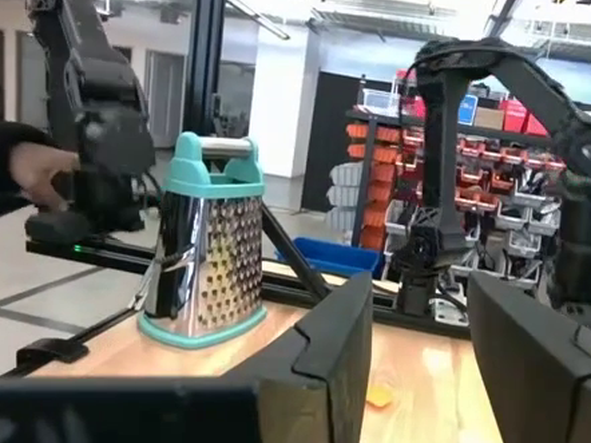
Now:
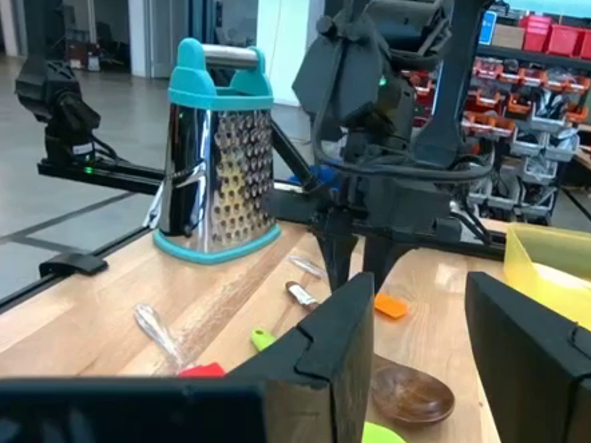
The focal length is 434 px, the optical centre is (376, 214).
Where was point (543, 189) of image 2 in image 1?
[528, 262]
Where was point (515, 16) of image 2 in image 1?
[496, 98]
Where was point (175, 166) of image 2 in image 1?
[166, 251]
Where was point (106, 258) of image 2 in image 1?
[86, 343]
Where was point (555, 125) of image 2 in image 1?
[537, 200]
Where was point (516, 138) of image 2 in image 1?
[500, 212]
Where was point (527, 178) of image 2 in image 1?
[512, 251]
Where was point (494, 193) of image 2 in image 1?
[480, 266]
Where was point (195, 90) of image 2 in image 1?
[191, 180]
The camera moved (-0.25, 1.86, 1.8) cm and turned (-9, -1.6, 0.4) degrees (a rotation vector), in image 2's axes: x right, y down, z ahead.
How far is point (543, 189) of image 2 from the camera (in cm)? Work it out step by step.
In image 1: (528, 262)
Lens distortion: small
Corrected for the turn = (528, 262) rotated by (9, 1.6, -0.4) degrees = (541, 193)
Shift in y = 193 - 189 = 4 px, too small to triangulate
Estimated depth ≈ 213.4 cm
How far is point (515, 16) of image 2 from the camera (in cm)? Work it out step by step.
In image 1: (496, 98)
Lens distortion: small
Corrected for the turn = (496, 98) rotated by (9, 1.6, -0.4) degrees = (515, 19)
Shift in y = 19 - 16 = 3 px, too small to triangulate
Estimated depth ≈ 201.2 cm
